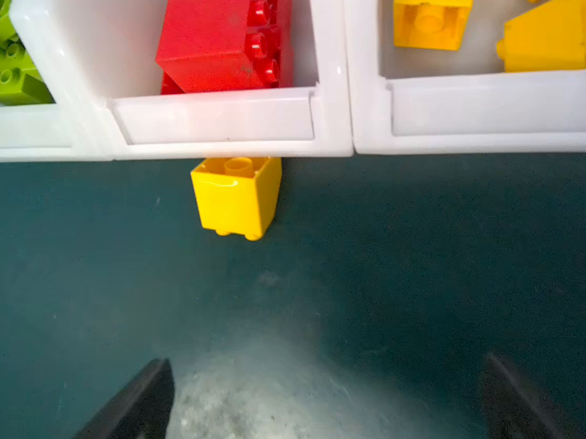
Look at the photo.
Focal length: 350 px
To slide the yellow brick at pixel (557, 36) toward the yellow lego at pixel (236, 185), which way do I push it, right or left, from the camera's view?

left

If you rotated the image a half turn, which side of the yellow brick at pixel (557, 36) would the yellow lego at pixel (236, 185) be on, right or left?

right

